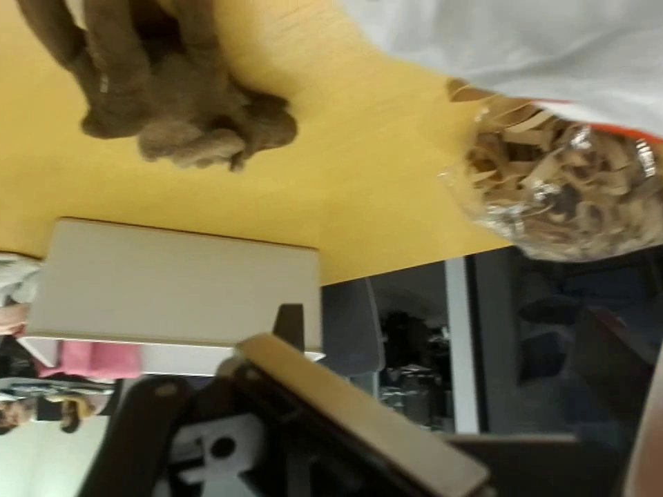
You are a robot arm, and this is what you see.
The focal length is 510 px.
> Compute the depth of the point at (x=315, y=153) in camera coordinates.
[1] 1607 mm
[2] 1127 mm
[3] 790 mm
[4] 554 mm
[4] 554 mm
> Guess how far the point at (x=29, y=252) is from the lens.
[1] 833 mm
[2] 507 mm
[1] 833 mm
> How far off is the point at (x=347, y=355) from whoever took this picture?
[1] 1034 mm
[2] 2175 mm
[1] 1034 mm
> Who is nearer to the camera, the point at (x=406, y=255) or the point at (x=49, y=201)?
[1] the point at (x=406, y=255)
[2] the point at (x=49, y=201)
[2] the point at (x=49, y=201)
